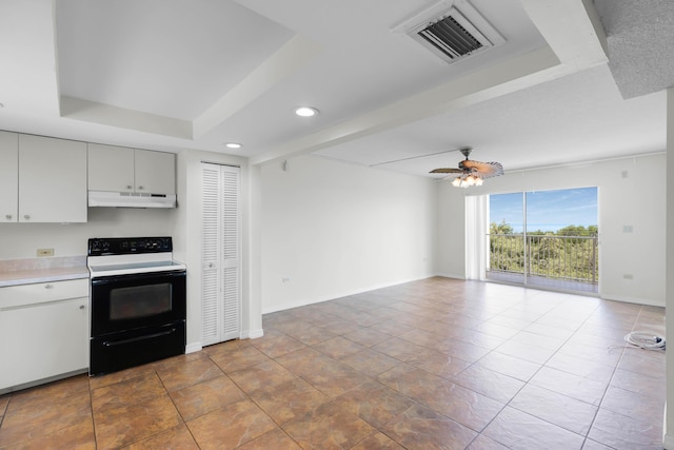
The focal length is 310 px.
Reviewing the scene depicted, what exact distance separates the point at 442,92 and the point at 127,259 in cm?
371

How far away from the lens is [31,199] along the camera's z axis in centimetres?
296

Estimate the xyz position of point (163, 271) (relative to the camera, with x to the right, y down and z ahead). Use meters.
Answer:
(-1.87, 0.50, 3.38)

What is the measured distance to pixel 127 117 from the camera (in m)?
2.83

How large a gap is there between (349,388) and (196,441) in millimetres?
1231

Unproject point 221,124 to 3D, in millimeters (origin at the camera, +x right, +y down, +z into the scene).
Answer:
(-993, -862, 2701)

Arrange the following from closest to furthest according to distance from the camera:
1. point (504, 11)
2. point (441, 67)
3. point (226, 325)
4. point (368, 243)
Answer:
1. point (504, 11)
2. point (441, 67)
3. point (226, 325)
4. point (368, 243)

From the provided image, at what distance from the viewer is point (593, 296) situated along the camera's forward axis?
5.77 m

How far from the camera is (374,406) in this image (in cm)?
248

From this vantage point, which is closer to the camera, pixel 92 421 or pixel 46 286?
pixel 92 421

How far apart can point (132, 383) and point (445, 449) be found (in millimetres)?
2698

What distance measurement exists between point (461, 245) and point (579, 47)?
21.8 feet

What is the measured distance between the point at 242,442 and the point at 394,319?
9.55ft

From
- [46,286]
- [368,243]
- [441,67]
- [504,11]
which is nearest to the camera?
[504,11]

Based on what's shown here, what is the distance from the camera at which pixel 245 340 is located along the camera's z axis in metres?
3.88

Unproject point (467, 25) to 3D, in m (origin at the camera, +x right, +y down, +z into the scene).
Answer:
(0.62, -0.95, 1.50)

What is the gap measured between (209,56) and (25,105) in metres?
1.47

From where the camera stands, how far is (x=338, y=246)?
229 inches

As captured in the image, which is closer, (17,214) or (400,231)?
(17,214)

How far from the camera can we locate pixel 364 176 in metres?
6.30

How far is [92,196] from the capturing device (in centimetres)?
323

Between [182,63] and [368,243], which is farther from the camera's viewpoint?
[368,243]

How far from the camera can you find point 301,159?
5.23 m
